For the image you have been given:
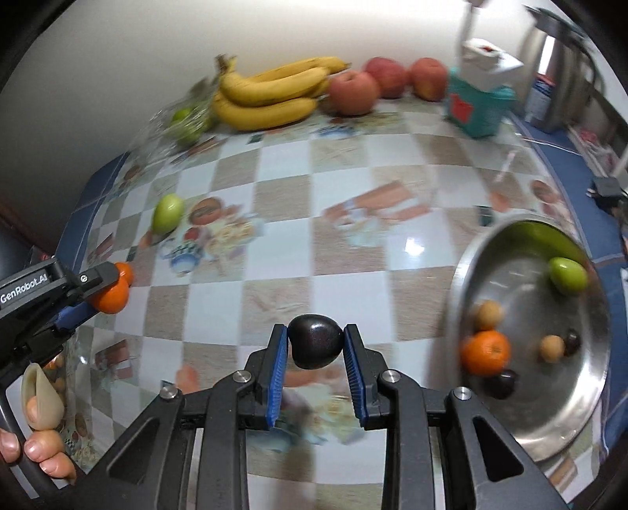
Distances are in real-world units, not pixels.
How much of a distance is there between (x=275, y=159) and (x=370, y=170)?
120mm

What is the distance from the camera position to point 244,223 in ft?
0.83

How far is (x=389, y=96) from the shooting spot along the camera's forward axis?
317mm

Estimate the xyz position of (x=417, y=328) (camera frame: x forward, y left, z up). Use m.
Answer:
(0.178, -0.085, -0.060)

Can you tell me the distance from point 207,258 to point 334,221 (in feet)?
0.46

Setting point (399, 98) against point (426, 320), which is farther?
point (399, 98)

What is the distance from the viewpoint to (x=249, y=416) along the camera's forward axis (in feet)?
0.20

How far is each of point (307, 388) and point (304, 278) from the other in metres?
0.10

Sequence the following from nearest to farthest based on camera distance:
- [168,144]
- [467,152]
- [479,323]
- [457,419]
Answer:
[457,419]
[479,323]
[467,152]
[168,144]

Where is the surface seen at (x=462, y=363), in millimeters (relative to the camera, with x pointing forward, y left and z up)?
(152, -119, -84)

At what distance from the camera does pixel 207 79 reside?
1.166ft

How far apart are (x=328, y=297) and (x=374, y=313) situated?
0.134 ft

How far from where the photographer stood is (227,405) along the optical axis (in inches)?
2.37

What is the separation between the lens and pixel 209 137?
35.9cm

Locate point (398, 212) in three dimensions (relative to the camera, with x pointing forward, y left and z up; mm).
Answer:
(226, -83, 42)

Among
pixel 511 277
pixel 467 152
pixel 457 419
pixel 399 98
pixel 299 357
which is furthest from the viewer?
pixel 399 98

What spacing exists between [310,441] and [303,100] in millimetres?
402

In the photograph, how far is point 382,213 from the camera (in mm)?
229

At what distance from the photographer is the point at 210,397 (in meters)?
0.06

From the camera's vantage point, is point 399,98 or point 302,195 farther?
point 399,98

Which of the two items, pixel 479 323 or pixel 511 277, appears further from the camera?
pixel 511 277

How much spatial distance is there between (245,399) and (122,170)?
597mm

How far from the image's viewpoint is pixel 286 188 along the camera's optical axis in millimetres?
264
